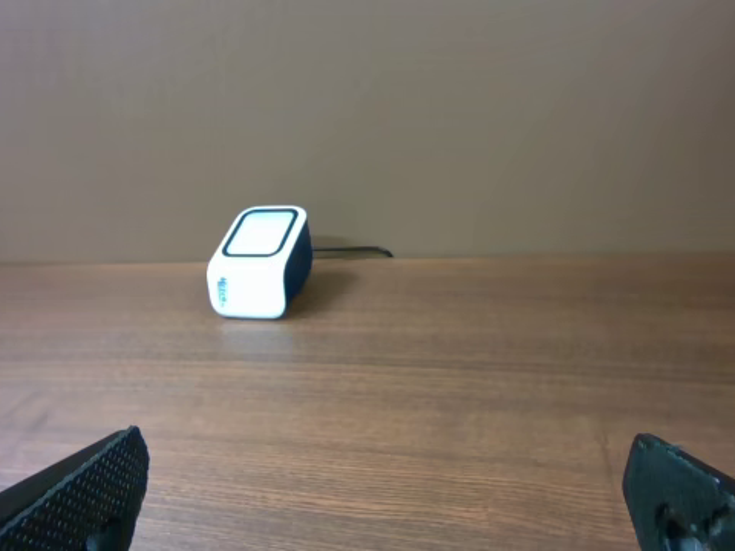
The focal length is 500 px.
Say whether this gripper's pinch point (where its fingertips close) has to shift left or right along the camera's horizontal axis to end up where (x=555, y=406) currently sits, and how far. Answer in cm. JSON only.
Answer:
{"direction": "right", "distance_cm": 13.6}

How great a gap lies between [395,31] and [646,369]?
0.410 m

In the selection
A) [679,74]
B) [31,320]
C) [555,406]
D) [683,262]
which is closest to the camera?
[555,406]

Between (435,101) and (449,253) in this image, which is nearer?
(435,101)

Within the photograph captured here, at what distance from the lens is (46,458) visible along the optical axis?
0.378 m

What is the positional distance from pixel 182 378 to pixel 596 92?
500mm

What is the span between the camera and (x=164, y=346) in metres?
0.507

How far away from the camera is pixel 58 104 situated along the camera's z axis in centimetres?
64.1

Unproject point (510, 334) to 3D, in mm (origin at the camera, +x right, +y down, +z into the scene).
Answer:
(133, 54, 454)

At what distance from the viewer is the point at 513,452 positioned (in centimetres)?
32.8

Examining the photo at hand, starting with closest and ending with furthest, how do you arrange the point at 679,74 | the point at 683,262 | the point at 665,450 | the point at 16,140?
1. the point at 665,450
2. the point at 679,74
3. the point at 683,262
4. the point at 16,140

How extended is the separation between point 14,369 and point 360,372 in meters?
0.352

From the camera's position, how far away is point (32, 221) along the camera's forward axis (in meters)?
0.736

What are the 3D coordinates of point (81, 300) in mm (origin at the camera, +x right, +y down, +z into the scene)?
(-357, 32, 633)

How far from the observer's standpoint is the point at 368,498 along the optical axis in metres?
0.310

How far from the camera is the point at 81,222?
2.364ft

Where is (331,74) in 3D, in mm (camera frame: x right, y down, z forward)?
(-40, -226, 557)

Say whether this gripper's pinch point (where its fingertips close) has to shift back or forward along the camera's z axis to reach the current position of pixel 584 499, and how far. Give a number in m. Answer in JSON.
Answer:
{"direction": "forward", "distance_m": 0.193}

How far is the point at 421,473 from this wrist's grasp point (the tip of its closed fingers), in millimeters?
248

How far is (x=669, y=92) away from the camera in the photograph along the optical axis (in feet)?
1.629

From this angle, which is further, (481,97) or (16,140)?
(16,140)

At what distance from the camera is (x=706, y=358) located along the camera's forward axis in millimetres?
389

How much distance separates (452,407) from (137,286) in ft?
1.525

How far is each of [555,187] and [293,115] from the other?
0.317 meters

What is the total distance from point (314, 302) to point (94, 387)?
225mm

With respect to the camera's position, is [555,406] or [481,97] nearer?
[555,406]

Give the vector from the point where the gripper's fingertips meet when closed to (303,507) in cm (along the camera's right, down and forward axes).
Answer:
(-4.2, 10.9, 21.4)
